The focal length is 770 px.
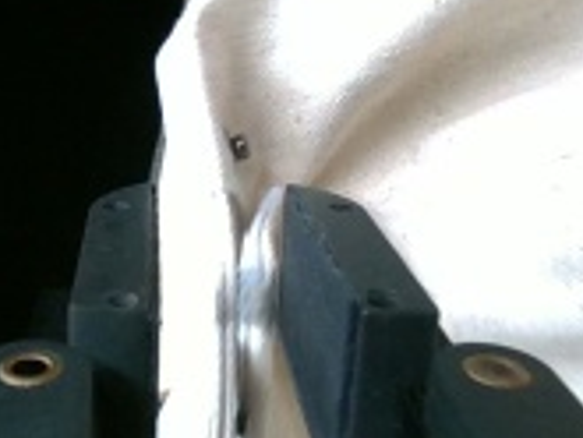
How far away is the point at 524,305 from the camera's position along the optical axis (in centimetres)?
14.0

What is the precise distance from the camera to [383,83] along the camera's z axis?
0.148 m

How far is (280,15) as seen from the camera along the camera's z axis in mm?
157

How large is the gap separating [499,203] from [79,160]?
1.207m

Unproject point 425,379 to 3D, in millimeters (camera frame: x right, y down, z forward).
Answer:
(13, 16, 79)

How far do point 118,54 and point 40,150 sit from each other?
219mm

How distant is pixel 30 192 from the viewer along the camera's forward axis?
1.229m

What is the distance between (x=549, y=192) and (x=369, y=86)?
1.42 inches

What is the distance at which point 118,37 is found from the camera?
4.252 ft

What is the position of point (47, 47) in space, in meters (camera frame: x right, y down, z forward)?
(-0.400, -0.282, 1.209)

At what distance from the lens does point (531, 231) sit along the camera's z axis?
0.143 meters

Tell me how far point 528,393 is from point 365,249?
0.023 m

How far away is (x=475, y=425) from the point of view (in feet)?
0.226

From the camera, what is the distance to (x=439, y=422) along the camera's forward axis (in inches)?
2.89

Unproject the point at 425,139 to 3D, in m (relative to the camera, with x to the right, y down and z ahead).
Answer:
(0.025, -0.016, 0.158)

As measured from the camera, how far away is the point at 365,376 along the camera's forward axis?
8.0 centimetres

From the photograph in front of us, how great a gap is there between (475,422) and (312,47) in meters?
0.097

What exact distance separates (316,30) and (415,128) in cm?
2.8
